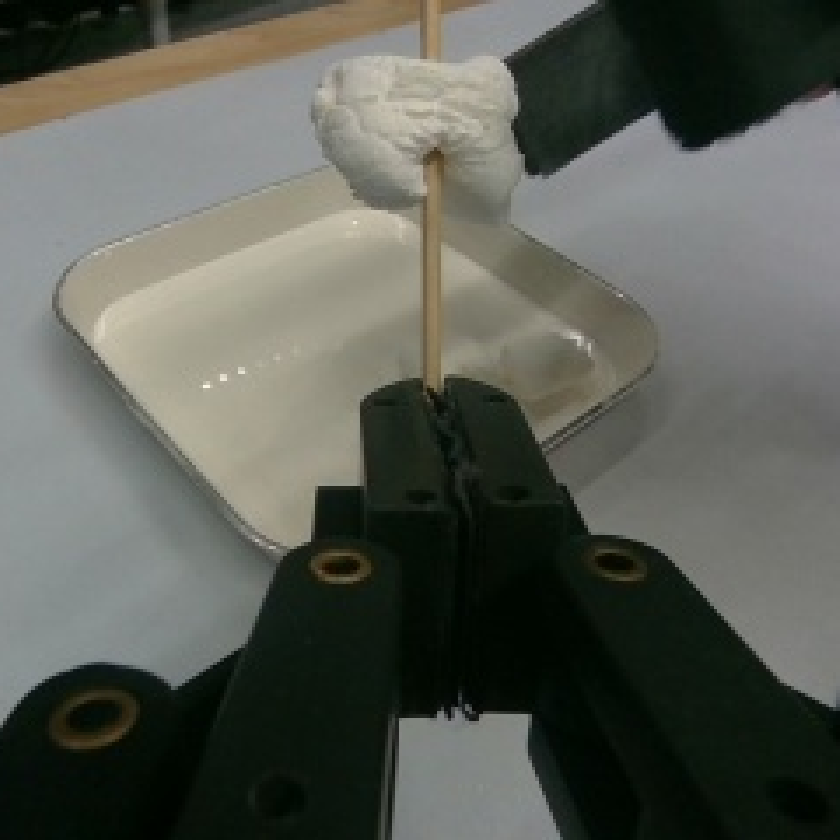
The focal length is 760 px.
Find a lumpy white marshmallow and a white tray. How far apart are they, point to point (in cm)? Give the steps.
Lumpy white marshmallow: pixel (400, 106), depth ≈ 13.1 cm
White tray: pixel (243, 316), depth ≈ 26.1 cm
Gap in the image plane ≈ 5.1 cm
Depth gap = 26.1 - 13.1 = 13.0 cm
Distance = √(gap in the image plane² + depth gap²) = √(5.1² + 13.0²) = 14.0 cm
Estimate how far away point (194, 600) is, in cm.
18.8
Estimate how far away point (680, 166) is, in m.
0.35
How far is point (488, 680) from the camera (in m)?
0.08
